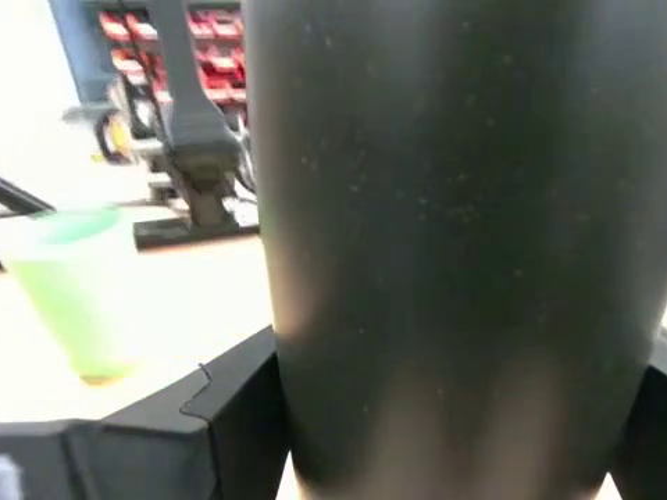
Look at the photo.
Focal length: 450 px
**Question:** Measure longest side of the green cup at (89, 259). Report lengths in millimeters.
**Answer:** Around 129 millimeters long.

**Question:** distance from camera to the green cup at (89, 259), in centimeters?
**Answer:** It's about 31.0 centimeters away.

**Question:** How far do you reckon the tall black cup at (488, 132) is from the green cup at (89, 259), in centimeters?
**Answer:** Best guess: 34.5 centimeters.

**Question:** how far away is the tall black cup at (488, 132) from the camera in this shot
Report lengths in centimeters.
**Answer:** Roughly 4.6 centimeters from the viewpoint.

